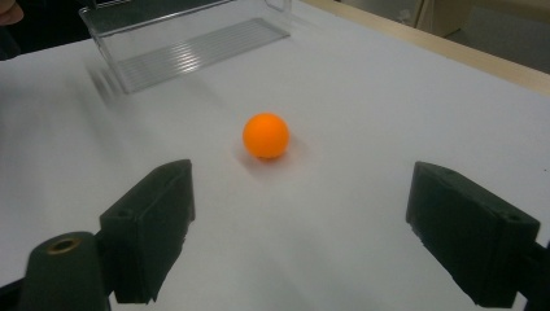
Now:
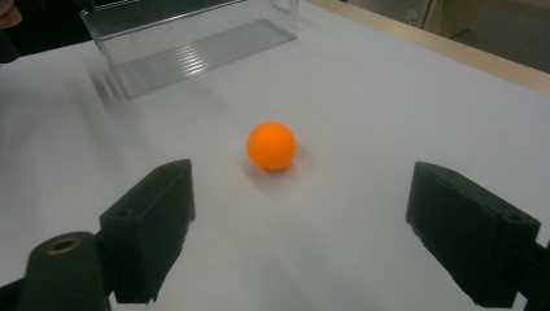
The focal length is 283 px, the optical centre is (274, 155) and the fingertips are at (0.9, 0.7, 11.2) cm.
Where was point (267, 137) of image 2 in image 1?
[262, 127]
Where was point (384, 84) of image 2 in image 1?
[376, 79]
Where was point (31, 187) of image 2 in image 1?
[33, 182]
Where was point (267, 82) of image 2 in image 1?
[262, 77]
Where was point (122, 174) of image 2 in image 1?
[123, 167]
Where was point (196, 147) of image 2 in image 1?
[194, 139]
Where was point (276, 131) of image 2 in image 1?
[271, 122]
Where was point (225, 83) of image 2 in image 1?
[220, 78]
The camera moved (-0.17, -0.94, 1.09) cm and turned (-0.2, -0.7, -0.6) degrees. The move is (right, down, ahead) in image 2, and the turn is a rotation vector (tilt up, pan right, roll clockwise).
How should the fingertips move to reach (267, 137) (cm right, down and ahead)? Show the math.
Match in image 1: (262, 127)
Lens distortion: small
With the camera's turn undone = (262, 127) rotated by (0.2, 0.7, 0.6) degrees = (266, 126)
Shift in y = 126 - 137 = -11 px
Pixels from centre = 126 - 155 = -29 px
Depth = (focal length * move down - pixels from centre * move ahead) / shift = (283 * (-0.94) - (-29) * 1.09) / (-11) = (-266.02 - (-31.61)) / (-11) = -234.41 / (-11) = 21.3 cm
Right of the camera = (x - centre x) * depth / focal length = (267 - 274) * 21.3 / 283 = -0.5 cm
Down from the camera = (y - centre y) * depth / focal length = (137 - 155) * 21.3 / 283 = -1.4 cm
Offset = (right, down, depth) - fingertips = (-0.5, -1.4, 21.3) - (0.9, 0.7, 11.2) = (-1.4, -2.1, 10.1) cm
Between the fingers? no
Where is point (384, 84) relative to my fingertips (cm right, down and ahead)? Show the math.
Match in image 1: (376, 79)
Lens distortion: small
With the camera's turn undone = (376, 79) rotated by (0.2, 0.7, 0.6) degrees = (381, 79)
Shift in y = 79 - 84 = -5 px, too small to triangulate
Depth by eye ~ 32.7 cm
Right of the camera = (x - centre x) * depth / focal length = (384 - 274) * 32.7 / 283 = 12.7 cm
Down from the camera = (y - centre y) * depth / focal length = (84 - 155) * 32.7 / 283 = -8.2 cm
Offset = (right, down, depth) - fingertips = (12.7, -8.2, 32.7) - (0.9, 0.7, 11.2) = (11.8, -8.9, 21.5) cm
Between the fingers? no
